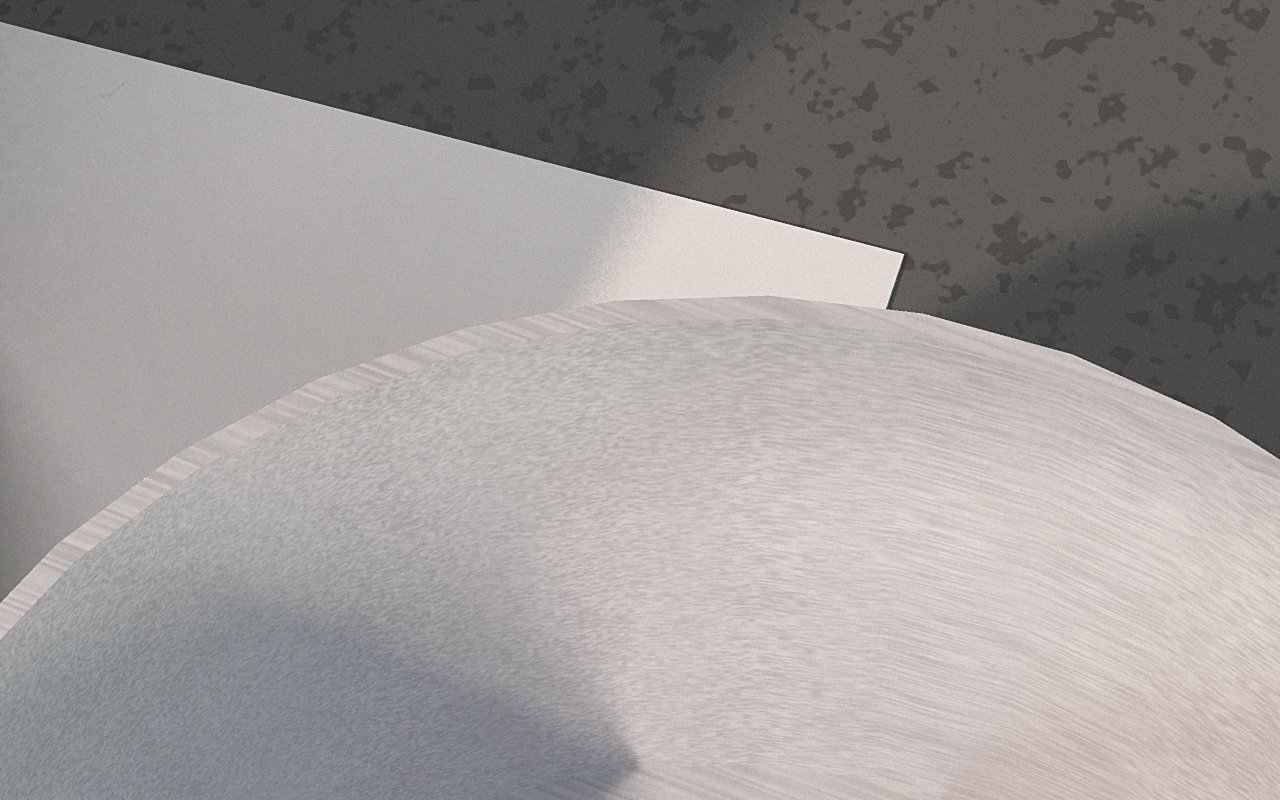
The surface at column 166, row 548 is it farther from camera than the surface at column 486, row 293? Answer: no
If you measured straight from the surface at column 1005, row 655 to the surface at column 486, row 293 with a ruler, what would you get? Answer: 4.6 inches
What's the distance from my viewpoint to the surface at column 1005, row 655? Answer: 21.7 inches
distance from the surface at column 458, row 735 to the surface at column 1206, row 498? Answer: 4.7 inches
